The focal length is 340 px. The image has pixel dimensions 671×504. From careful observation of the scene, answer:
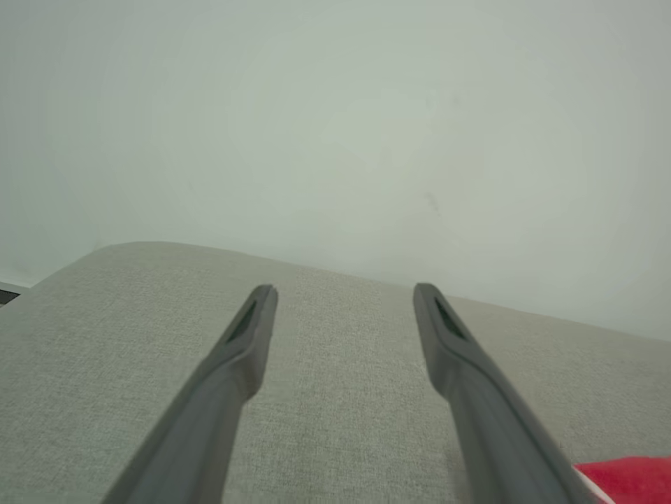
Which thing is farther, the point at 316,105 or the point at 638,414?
the point at 316,105

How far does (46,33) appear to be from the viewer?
54.1 centimetres

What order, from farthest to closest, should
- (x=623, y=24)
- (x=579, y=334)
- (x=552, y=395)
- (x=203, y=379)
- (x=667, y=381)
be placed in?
1. (x=623, y=24)
2. (x=579, y=334)
3. (x=667, y=381)
4. (x=552, y=395)
5. (x=203, y=379)

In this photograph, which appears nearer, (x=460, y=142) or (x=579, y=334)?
(x=579, y=334)

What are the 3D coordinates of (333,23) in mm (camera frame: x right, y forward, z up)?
(-3, 524, 346)

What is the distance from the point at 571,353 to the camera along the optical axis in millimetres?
372

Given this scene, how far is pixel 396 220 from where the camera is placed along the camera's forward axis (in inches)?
24.91

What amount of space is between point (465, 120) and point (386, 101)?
0.442ft

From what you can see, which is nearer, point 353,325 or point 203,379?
point 203,379

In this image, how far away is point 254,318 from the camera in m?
0.089

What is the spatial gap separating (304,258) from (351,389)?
0.425 meters

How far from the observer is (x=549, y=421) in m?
0.263

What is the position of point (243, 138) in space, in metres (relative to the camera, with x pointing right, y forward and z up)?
(-0.157, 0.592, 0.194)

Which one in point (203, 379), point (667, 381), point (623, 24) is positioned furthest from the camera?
point (623, 24)

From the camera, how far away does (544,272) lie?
0.657 metres

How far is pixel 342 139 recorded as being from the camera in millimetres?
586

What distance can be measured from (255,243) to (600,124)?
0.636m

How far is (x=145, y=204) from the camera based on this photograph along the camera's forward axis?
2.123ft

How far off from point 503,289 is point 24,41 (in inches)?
37.71

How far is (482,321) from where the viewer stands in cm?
40.3

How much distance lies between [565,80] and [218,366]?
67.6 centimetres

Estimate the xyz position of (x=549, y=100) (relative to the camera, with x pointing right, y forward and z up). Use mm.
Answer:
(346, 549, 245)

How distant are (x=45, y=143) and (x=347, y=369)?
69.9 centimetres
